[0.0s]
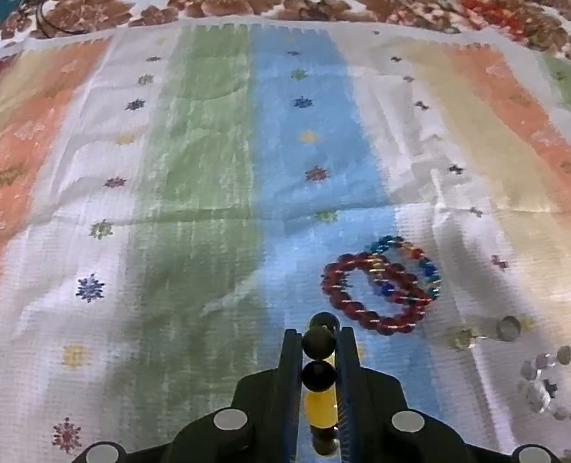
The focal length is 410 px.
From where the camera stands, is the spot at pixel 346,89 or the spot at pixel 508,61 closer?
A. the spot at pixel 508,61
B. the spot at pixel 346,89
B
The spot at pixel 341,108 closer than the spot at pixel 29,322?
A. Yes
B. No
B
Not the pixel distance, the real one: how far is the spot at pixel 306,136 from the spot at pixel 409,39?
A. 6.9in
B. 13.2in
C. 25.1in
B
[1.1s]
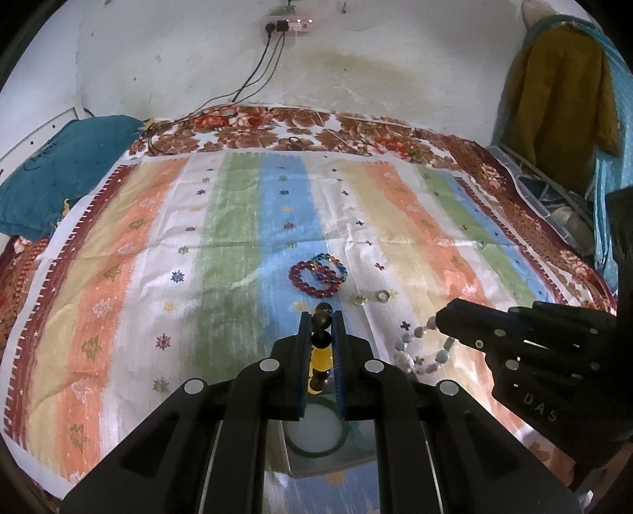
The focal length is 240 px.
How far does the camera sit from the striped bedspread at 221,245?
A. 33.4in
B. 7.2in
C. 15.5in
C
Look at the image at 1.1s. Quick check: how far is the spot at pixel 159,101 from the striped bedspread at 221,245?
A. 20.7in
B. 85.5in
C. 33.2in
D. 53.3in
C
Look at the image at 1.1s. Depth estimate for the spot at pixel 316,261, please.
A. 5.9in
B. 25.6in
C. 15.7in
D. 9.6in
C
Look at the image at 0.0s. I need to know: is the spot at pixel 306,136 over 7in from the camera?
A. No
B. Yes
B
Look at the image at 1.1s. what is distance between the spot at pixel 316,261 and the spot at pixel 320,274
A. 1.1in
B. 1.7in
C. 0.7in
A
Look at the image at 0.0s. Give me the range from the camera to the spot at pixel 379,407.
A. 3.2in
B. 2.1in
A
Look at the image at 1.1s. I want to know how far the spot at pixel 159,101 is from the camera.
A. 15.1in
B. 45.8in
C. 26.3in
C
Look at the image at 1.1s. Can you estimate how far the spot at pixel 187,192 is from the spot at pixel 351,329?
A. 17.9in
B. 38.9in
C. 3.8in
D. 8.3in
A
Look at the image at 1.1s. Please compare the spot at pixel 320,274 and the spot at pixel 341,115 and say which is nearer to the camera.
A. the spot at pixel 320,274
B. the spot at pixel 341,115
A
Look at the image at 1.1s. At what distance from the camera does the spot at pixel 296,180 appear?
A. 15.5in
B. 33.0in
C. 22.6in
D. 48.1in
C
